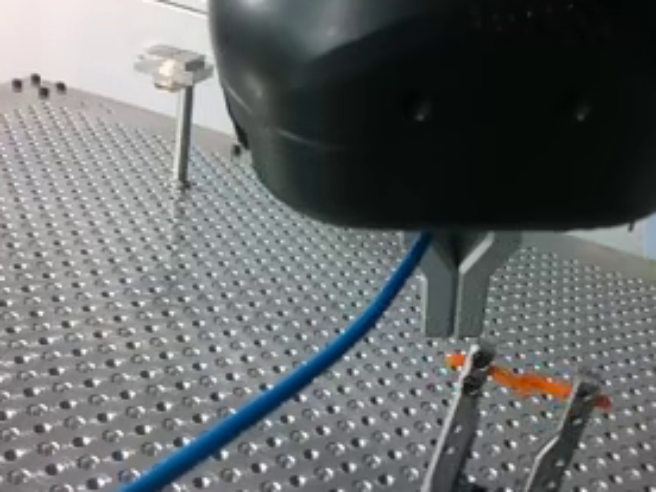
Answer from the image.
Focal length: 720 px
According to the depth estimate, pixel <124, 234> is 542 mm from the camera.
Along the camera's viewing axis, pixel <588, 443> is 410 mm out.
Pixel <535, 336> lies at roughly 514 mm from the camera.
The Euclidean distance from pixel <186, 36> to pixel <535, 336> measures 837 mm.
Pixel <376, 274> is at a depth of 558 mm.
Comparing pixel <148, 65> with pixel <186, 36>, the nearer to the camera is pixel <148, 65>.
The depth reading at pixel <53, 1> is 1217 mm.
